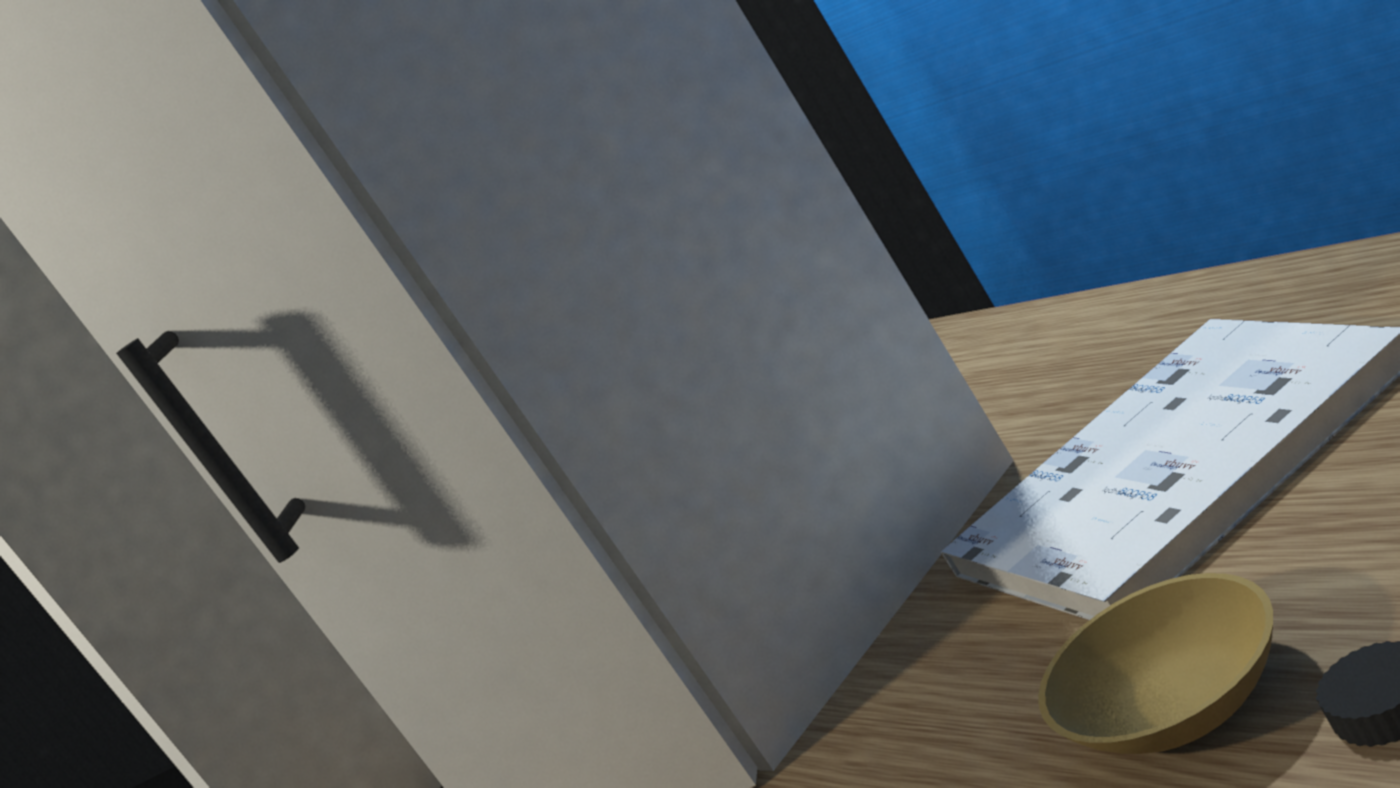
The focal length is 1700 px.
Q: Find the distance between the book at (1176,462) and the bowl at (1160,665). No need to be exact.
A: 138 millimetres.
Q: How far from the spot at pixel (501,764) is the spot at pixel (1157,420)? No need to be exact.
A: 361 millimetres.
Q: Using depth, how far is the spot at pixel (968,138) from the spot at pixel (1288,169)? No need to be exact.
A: 270 millimetres.
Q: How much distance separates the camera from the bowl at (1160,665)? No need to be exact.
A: 686 millimetres.
